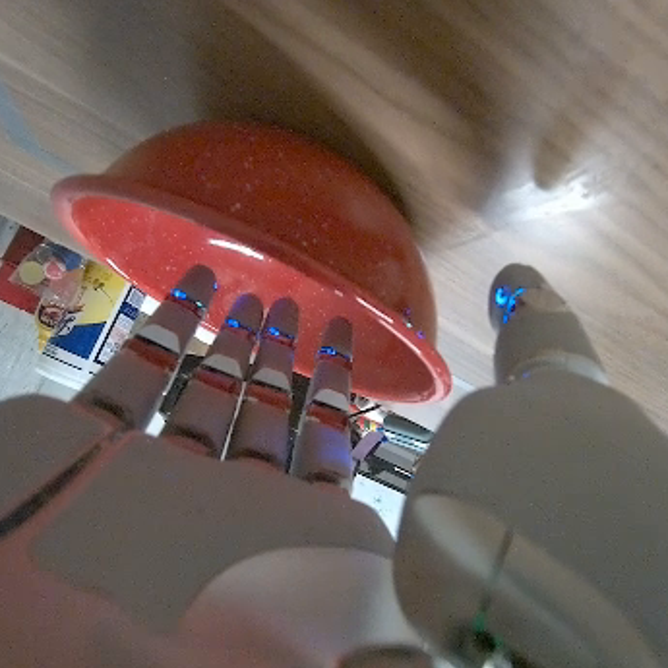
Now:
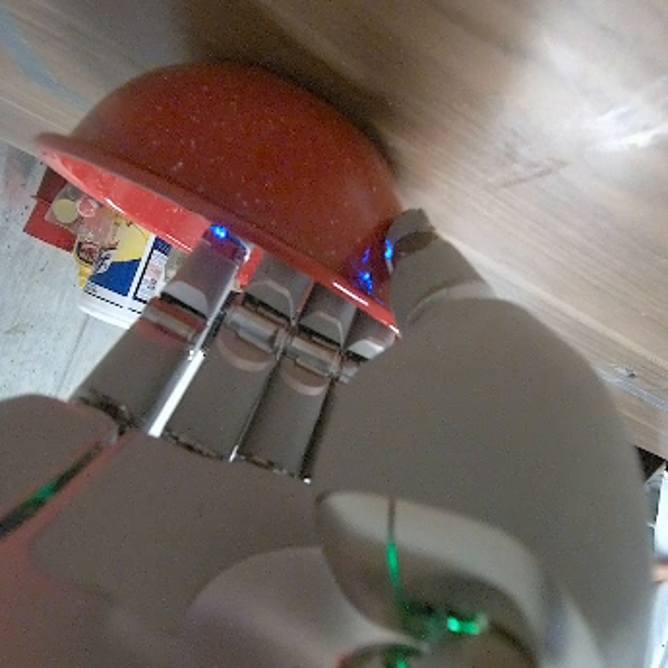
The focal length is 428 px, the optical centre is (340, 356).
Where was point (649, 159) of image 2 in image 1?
[563, 225]
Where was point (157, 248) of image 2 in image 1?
[123, 312]
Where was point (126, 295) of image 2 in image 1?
[86, 357]
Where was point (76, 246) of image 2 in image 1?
[38, 309]
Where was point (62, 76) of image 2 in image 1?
[48, 142]
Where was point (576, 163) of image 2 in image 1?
[505, 228]
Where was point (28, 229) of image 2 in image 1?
out of view
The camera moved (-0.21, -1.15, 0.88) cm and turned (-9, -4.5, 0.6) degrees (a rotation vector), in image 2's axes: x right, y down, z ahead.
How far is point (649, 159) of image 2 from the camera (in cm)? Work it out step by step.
Match in image 1: (563, 225)
Lens distortion: small, but non-square pixels can throw off triangulation
Estimated depth ≈ 11.6 cm
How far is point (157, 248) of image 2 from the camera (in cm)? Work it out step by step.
Match in image 1: (123, 312)
Lens distortion: small, but non-square pixels can throw off triangulation
Estimated depth ≈ 76.0 cm
